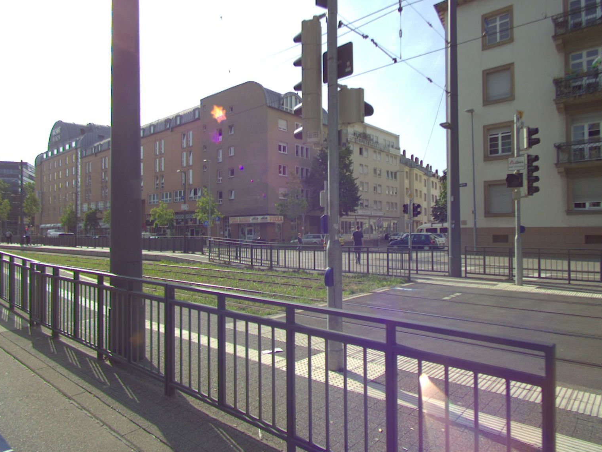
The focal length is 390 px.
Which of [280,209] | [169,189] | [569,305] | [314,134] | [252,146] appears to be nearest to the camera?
[314,134]

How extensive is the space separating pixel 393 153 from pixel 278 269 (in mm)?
61438

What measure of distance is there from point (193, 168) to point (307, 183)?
18170mm

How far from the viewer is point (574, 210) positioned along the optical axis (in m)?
20.4

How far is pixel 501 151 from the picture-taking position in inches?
909

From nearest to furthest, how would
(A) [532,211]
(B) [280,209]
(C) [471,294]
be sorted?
(C) [471,294] < (A) [532,211] < (B) [280,209]

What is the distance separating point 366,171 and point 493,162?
4359 cm

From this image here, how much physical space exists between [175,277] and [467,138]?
1874 cm

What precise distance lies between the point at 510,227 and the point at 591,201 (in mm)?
3776

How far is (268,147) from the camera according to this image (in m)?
46.0

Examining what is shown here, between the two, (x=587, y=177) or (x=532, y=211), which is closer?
(x=587, y=177)

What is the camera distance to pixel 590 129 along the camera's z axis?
66.5ft

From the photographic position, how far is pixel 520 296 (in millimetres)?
8839

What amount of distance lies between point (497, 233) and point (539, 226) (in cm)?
205

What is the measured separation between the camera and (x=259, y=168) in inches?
1834

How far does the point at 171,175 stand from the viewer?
196ft

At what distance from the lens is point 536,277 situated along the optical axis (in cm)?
1227

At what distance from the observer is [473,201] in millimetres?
23559

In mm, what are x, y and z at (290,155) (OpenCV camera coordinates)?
(-1329, -8515, 49063)

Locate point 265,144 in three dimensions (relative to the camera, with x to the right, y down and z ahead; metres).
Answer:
(-4.17, -9.34, 45.93)

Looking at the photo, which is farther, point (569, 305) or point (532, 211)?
point (532, 211)

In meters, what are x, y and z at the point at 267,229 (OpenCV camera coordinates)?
(-4.15, 0.45, 47.67)

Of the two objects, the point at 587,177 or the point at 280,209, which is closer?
the point at 587,177
